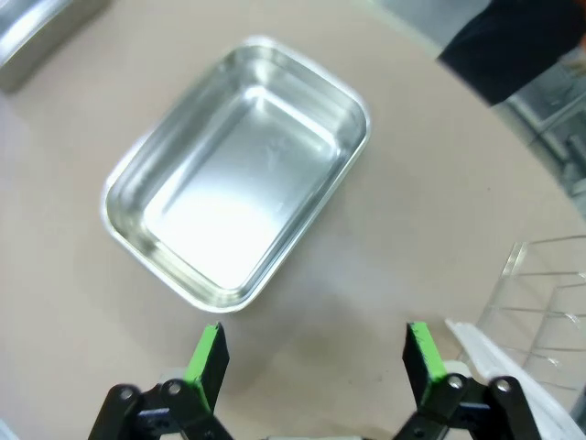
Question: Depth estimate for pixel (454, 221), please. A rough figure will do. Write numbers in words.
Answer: two hundred fifty millimetres

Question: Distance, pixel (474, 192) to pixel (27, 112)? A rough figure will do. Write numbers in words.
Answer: four hundred sixty-eight millimetres

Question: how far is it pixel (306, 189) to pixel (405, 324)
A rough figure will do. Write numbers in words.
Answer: one hundred thirty millimetres

